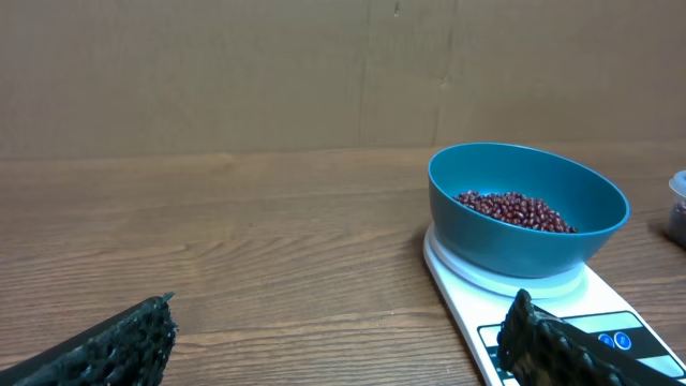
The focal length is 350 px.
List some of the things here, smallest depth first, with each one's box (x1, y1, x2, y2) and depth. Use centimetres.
- white kitchen scale: [423, 225, 686, 386]; 29.3 cm
- blue plastic bowl: [429, 143, 630, 278]; 32.7 cm

